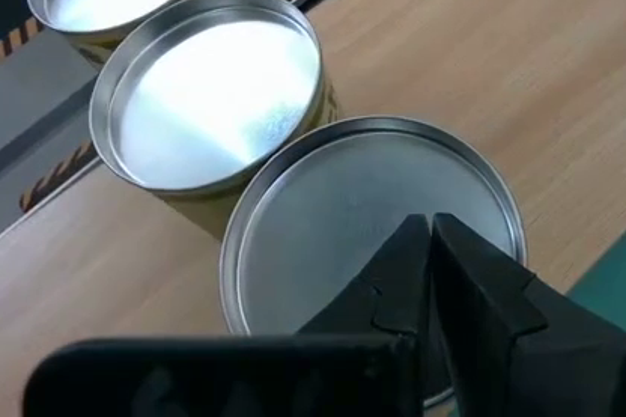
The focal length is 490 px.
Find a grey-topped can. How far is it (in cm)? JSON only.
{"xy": [376, 169], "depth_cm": 12.1}
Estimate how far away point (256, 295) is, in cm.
11.6
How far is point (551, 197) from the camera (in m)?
0.207
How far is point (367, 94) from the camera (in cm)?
24.4
